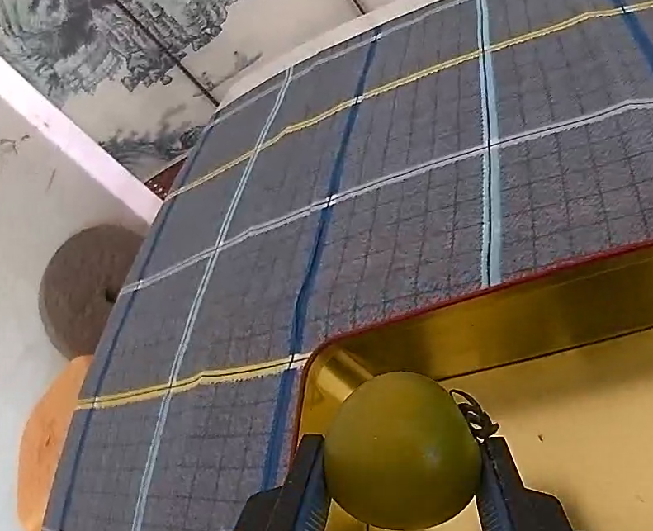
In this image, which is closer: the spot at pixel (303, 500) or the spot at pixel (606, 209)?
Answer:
the spot at pixel (303, 500)
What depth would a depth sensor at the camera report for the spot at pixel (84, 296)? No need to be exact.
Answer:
144 cm
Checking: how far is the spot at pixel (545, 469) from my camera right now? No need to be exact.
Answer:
15 cm
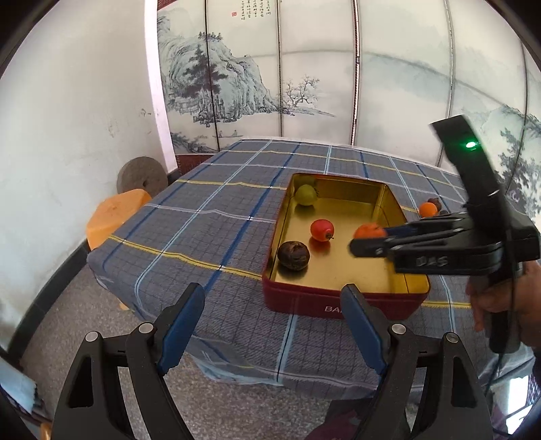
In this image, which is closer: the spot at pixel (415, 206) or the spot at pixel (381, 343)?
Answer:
the spot at pixel (381, 343)
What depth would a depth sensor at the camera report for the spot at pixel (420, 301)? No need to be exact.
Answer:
16 cm
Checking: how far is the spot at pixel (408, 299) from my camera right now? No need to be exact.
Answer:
16 cm
